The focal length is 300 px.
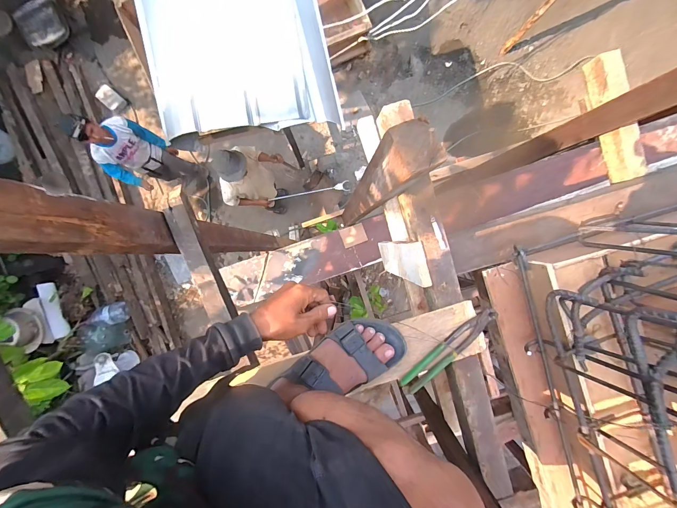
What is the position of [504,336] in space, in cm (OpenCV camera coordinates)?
(37.5, 18.8, 67.1)

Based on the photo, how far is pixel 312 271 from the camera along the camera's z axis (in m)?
1.533

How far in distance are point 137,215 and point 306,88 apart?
1346mm

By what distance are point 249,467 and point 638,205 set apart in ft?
2.819

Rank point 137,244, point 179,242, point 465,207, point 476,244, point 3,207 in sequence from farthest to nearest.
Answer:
point 465,207 → point 476,244 → point 179,242 → point 137,244 → point 3,207

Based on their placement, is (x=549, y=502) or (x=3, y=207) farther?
(x=549, y=502)

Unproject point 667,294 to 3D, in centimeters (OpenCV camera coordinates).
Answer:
(50.4, 6.3, 45.6)

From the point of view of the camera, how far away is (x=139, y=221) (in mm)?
489

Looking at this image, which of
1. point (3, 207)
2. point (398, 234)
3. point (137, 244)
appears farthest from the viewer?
point (398, 234)

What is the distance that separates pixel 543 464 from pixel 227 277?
1.411 meters

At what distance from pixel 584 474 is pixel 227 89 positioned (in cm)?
192.9

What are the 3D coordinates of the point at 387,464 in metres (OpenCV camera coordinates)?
(0.031, 0.133, 0.187)

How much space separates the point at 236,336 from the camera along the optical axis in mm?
353

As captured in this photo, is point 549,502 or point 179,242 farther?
point 549,502

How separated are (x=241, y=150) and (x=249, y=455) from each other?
239.4cm

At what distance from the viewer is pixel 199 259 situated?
0.563 m

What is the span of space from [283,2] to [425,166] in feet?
5.729

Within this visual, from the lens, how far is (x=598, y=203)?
0.656 meters

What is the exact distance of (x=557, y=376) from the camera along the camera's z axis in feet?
2.066

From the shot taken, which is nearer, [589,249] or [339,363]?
[339,363]

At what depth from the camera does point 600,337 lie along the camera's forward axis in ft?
1.842

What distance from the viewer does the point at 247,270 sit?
154.0 cm

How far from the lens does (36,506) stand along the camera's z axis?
0.525 ft
